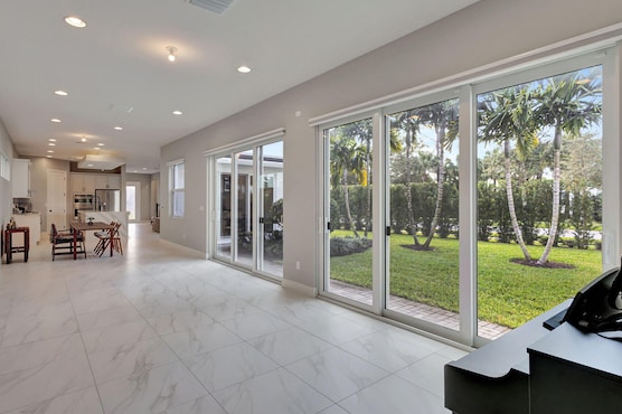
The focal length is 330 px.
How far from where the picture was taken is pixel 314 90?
437 centimetres

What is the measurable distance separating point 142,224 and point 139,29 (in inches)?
589

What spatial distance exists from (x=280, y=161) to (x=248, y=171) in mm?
1065

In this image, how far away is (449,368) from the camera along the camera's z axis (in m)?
1.32

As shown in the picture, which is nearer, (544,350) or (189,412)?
(544,350)

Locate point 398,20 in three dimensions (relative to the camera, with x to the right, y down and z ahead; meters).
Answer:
(0.79, -1.69, 3.00)

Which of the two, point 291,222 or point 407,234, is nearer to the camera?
point 407,234

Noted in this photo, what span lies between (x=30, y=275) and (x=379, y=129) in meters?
6.07

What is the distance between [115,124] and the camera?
685 cm

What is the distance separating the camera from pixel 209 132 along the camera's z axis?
22.9 ft

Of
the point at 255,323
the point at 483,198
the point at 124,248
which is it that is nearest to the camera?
the point at 483,198

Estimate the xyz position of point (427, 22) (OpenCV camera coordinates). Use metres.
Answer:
(1.06, -1.68, 3.04)

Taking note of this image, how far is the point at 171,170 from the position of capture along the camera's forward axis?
9.12m

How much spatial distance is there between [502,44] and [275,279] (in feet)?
13.4

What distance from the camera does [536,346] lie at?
1.07 meters

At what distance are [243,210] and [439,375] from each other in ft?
14.7

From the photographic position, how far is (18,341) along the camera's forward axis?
2.88 meters

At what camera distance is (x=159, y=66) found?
397cm

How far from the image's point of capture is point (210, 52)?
358 centimetres

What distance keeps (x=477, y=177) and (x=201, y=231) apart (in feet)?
19.6

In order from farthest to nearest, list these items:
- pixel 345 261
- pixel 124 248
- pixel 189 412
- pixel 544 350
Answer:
1. pixel 124 248
2. pixel 345 261
3. pixel 189 412
4. pixel 544 350

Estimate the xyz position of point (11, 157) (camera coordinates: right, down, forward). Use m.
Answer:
(-8.06, -1.34, 8.52)

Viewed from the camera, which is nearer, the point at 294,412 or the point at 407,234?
the point at 294,412
